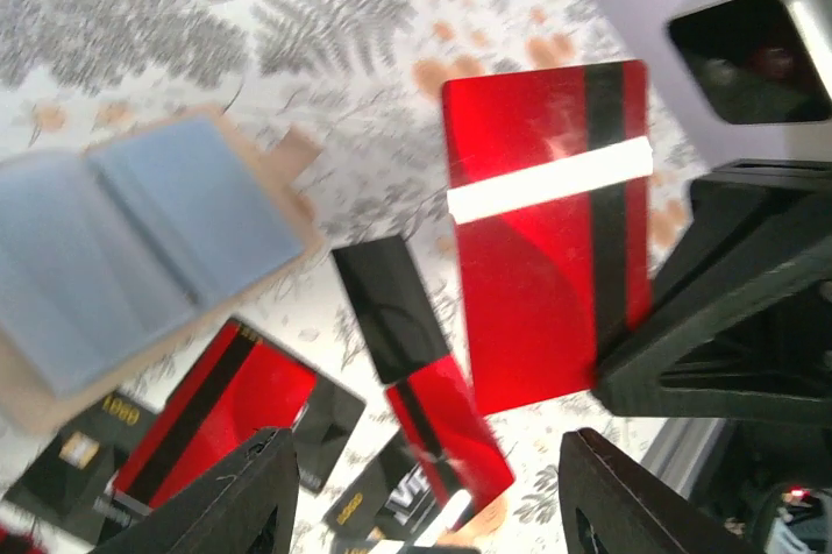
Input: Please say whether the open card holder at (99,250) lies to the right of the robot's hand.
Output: No.
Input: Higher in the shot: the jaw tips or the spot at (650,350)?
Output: In the shot, the spot at (650,350) appears higher than the jaw tips.
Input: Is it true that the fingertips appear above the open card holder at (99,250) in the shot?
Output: No.
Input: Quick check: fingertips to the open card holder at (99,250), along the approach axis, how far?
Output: Around 5.4 inches forward.
